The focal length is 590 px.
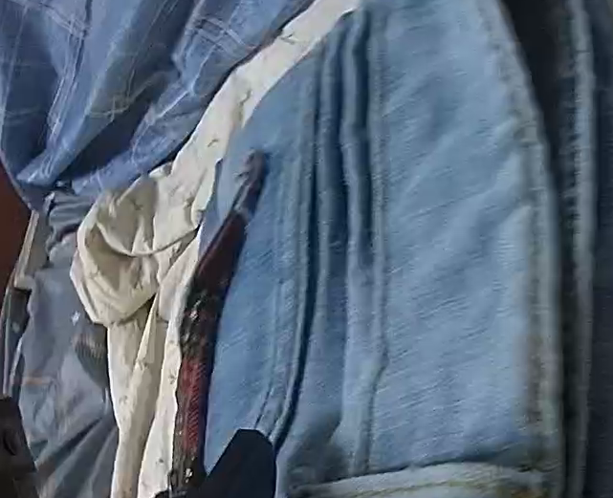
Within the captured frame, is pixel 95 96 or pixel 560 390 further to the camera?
pixel 95 96

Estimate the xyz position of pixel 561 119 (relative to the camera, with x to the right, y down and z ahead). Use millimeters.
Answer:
(50, -27, 107)

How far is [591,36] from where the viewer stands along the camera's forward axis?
0.118 metres

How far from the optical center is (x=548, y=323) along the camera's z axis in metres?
0.088

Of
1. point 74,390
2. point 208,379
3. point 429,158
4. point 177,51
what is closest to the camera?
point 429,158

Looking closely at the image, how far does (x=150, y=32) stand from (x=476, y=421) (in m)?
0.470

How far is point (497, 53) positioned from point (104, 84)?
1.593 feet

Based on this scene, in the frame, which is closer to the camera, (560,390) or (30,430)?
(560,390)

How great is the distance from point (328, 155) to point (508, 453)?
0.277ft

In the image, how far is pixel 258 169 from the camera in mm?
171

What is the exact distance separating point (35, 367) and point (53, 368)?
0.127ft

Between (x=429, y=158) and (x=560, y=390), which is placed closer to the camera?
(x=560, y=390)

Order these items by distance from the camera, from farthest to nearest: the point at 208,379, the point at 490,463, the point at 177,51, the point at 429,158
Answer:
1. the point at 177,51
2. the point at 208,379
3. the point at 429,158
4. the point at 490,463

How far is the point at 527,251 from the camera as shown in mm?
93

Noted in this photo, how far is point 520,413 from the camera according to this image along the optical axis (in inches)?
3.29

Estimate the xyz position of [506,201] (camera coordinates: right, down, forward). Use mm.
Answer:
(35, -9, 100)

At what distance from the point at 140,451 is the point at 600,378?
48.7 centimetres

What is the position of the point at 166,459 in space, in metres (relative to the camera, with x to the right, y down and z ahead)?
(-0.106, 0.148, 0.399)

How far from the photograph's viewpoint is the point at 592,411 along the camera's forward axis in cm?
8.6

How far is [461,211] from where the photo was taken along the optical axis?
108mm

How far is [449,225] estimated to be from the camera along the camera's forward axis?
109 millimetres

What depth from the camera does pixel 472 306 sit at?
0.099 metres

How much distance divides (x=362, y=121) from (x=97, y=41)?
49.0 cm
